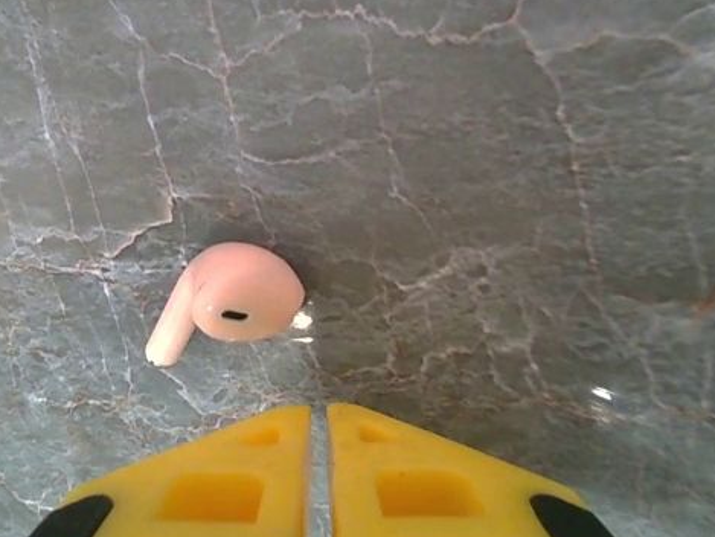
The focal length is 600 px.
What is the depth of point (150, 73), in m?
0.091
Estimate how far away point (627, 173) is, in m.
0.072
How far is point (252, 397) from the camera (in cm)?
10.4
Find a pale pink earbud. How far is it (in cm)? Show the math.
Position in the image: (232, 298)
Endpoints: (204, 251), (230, 340)
Size in pixels = sqrt((230 - 204)^2 + (340 - 251)^2) = 93 px
Real size: about 1.4 cm
Depth = focal length * real size / size in pixels = 600 * 1.4 / 93 = 9.0 cm
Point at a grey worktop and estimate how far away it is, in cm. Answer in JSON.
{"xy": [464, 73], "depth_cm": 7.5}
